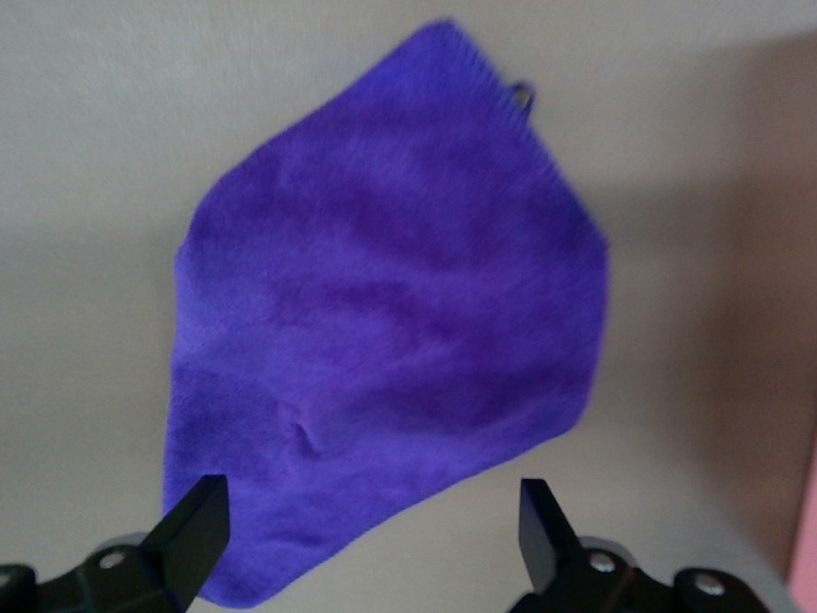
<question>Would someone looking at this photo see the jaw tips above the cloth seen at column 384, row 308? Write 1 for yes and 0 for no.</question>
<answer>0.</answer>
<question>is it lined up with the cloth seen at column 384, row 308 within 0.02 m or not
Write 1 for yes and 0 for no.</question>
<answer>0</answer>
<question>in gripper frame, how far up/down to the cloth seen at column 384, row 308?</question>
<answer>Up by 0.053 m.</answer>
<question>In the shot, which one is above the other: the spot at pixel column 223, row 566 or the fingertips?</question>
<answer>The fingertips.</answer>
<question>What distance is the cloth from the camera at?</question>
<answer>0.218 m.</answer>
